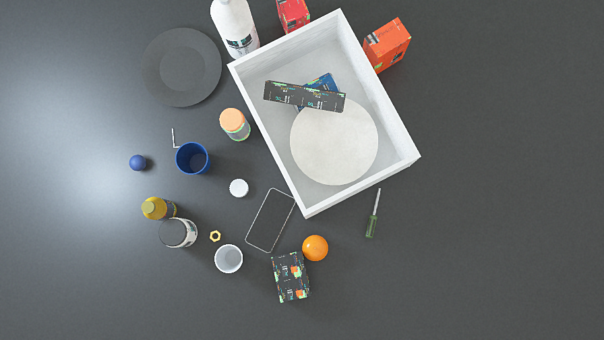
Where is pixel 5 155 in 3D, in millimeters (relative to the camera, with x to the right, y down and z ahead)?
(-786, -38, 1494)

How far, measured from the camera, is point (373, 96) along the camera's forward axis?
140.6cm

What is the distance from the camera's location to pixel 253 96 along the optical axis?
1488 mm

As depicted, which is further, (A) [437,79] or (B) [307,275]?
(A) [437,79]

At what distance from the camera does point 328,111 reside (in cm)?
143.2

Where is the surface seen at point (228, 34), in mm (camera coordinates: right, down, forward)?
(-171, -315, 1308)

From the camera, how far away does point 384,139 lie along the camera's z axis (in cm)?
146.2

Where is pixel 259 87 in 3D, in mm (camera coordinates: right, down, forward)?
(-111, -218, 1490)

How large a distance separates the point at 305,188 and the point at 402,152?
26.3 cm

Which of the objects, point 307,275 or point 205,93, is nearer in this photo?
point 307,275

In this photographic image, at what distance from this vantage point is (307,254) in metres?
1.385

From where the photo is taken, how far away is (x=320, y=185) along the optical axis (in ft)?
4.767

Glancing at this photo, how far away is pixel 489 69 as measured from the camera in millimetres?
1479

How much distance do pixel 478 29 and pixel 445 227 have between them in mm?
530

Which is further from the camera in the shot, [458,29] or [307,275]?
[458,29]

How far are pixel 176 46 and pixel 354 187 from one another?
631 mm

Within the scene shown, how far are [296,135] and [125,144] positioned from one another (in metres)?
0.457

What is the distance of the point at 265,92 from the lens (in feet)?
4.545

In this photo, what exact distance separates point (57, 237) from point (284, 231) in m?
0.589

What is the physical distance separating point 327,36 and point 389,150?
33.3cm

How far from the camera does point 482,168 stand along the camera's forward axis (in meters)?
1.447
